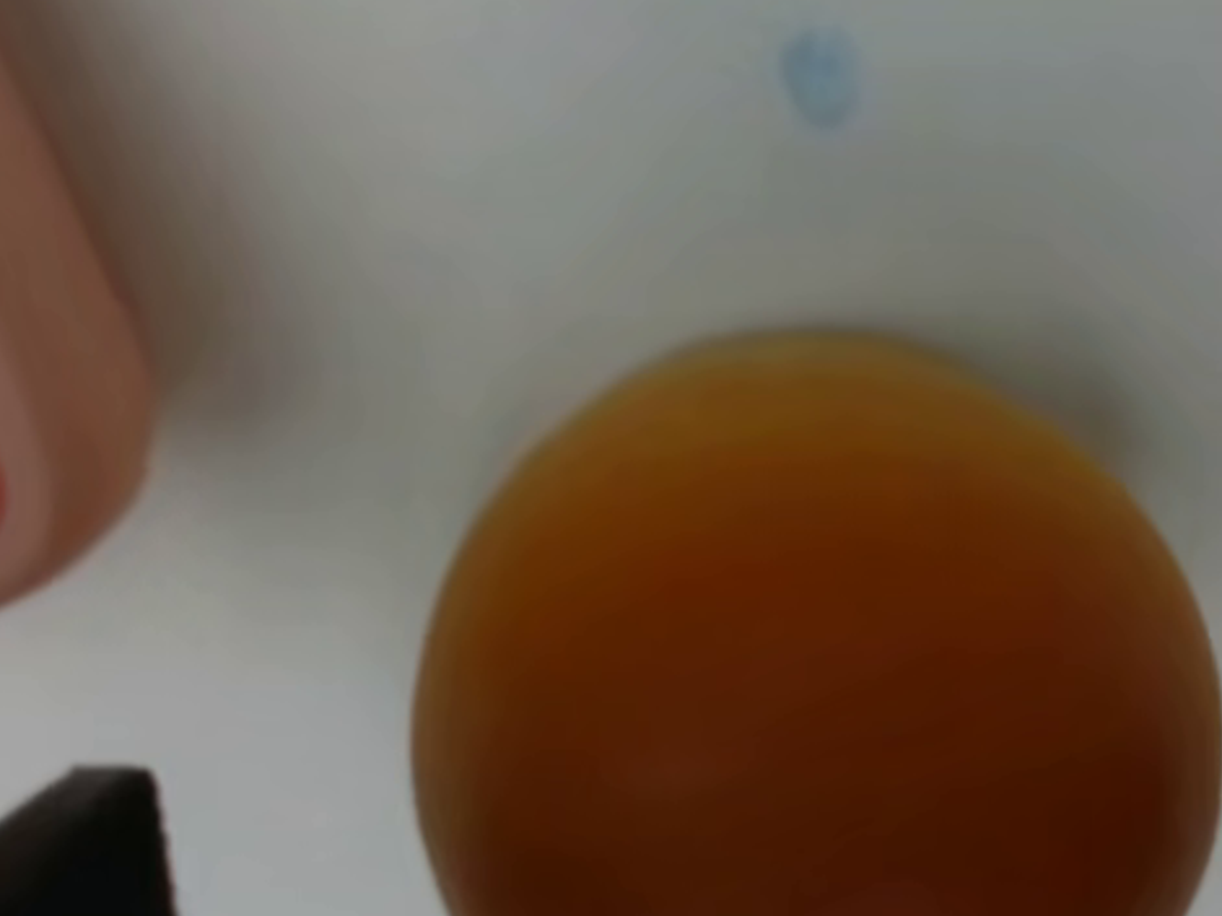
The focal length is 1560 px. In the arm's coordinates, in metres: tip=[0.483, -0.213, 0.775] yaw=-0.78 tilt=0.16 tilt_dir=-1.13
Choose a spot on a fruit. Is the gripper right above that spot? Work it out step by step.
Fruit: at (823, 686)
Going straight down, the gripper lands at: (777, 838)
Error right in the image ≈ 0.004 m
Error up in the image ≈ 0.011 m
Image right, in the arm's axes = (cos(yaw), sin(yaw)) = (cos(-0.78), sin(-0.78)) = (0.711, -0.703)
Image up, in the arm's axes = (-sin(yaw), cos(yaw)) = (0.703, 0.711)
Move = error right * image right + error up * image up = 0.004 * (0.711, -0.703) + 0.011 * (0.703, 0.711) = (0.011, 0.005) m
Goal = tip + move = (0.483, -0.213) + (0.011, 0.005) = (0.494, -0.208) m
Distance to move = sqrt(0.011^2 + 0.005^2) = 0.012 m
Lined up (within 0.02 m)? 0.012 < 0.02, so yes
